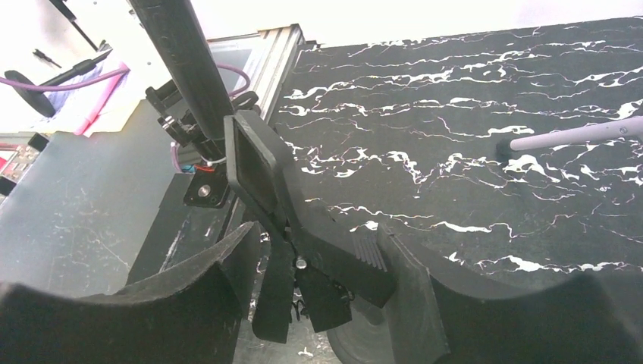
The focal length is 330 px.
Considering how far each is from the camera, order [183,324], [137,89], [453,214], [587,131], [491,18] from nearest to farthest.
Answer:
[183,324] → [587,131] → [453,214] → [491,18] → [137,89]

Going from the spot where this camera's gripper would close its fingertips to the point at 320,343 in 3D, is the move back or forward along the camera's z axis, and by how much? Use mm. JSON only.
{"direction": "forward", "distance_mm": 198}

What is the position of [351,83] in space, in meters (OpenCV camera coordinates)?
(0.049, -0.170, 0.545)

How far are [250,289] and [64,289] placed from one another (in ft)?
1.646

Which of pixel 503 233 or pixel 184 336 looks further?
pixel 503 233

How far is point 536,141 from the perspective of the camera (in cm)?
34.0

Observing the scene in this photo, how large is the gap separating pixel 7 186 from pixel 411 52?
0.809 meters

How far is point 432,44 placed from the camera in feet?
1.780

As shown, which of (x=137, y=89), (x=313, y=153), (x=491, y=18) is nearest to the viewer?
(x=313, y=153)

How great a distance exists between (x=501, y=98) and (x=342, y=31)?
327 mm

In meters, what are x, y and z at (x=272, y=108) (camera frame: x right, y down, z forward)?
(-0.085, -0.132, 0.566)

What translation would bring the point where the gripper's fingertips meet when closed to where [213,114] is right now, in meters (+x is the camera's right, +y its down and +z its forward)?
(-0.084, -0.075, 0.109)

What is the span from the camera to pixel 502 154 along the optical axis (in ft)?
1.328

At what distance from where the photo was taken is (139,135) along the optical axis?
24.53 inches

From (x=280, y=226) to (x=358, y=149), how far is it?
376 millimetres

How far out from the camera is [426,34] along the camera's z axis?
1.833 ft

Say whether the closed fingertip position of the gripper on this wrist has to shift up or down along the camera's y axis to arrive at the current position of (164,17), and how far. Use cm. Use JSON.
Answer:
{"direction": "up", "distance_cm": 12.0}

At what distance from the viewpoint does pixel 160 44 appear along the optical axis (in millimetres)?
208

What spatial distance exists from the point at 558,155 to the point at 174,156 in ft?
1.827

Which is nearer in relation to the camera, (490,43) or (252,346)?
(252,346)

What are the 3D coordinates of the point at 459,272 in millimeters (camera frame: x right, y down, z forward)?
(36, 23, 85)

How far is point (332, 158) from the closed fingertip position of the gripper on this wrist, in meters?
0.329

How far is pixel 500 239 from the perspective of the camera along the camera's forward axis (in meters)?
0.354

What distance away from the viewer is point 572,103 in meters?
0.416

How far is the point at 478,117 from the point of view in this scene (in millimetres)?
443

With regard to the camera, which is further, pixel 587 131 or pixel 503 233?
pixel 503 233

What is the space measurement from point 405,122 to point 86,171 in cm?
58.2
